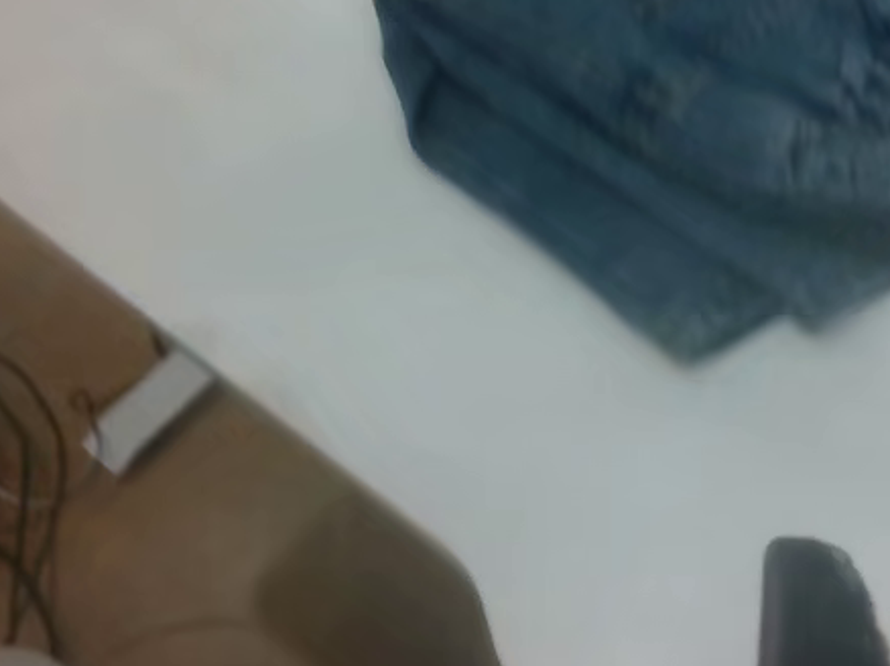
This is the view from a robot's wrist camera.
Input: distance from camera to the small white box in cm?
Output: approx. 50.6 centimetres
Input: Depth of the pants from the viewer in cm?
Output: approx. 55.1 centimetres
